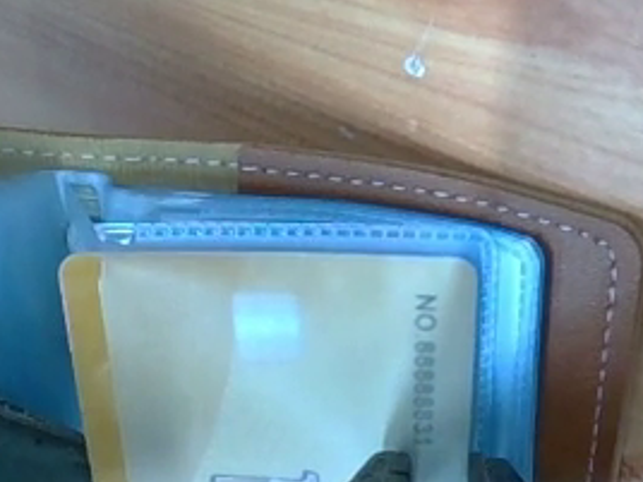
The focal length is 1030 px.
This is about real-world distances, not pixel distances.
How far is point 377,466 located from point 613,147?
0.163ft

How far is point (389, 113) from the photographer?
0.462ft

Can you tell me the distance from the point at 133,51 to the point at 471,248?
0.073m

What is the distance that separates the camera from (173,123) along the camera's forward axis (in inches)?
6.85

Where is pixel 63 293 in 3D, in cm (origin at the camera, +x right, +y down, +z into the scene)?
(-3.3, 0.7, 14.0)

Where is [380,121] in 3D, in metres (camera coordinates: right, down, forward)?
(0.008, -0.016, 0.143)

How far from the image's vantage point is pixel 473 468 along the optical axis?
131 millimetres

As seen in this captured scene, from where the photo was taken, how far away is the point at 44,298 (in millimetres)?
151

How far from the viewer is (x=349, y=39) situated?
14.2 cm

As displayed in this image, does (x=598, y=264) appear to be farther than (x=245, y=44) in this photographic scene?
No

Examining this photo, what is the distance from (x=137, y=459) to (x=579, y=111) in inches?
3.05

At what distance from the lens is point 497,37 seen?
4.91 inches

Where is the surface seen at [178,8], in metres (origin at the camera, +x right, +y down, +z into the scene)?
(-0.021, -0.034, 0.163)

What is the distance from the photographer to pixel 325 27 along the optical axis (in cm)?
14.4

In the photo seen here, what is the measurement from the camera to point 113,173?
147 millimetres

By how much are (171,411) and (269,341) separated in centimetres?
1.8

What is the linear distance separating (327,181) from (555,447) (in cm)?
4.7

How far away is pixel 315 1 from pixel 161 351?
0.168 feet

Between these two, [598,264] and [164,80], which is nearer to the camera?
[598,264]

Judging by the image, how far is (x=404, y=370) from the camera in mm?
137
